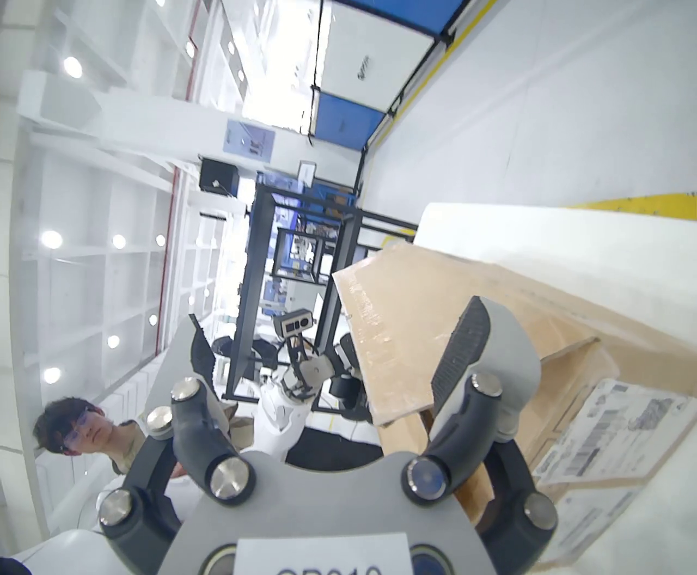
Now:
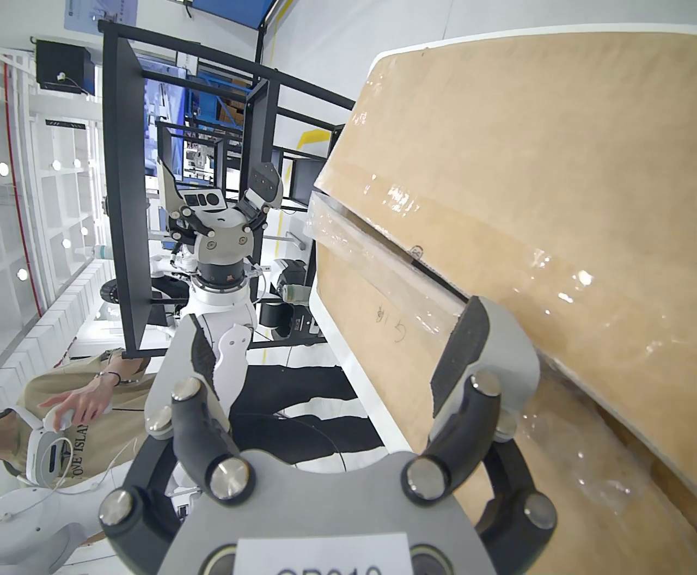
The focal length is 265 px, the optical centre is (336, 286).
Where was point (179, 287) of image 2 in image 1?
[269, 349]
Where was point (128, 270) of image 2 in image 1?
[241, 335]
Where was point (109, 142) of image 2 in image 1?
[250, 250]
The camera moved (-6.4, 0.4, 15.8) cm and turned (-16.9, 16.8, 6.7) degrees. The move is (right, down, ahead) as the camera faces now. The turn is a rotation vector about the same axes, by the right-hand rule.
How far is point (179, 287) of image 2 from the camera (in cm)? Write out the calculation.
Same point in image 1: (269, 349)
Lens distortion: small
Corrected for the turn = (269, 349) rotated by (16.9, -16.8, -6.7) degrees = (185, 285)
Shift in x = 185 - 179 = 6 px, too small to triangulate
Estimated depth: about 143.4 cm
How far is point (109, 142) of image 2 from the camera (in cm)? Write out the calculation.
Same point in image 1: (250, 250)
Lens distortion: too large to triangulate
Estimated depth: about 52.4 cm
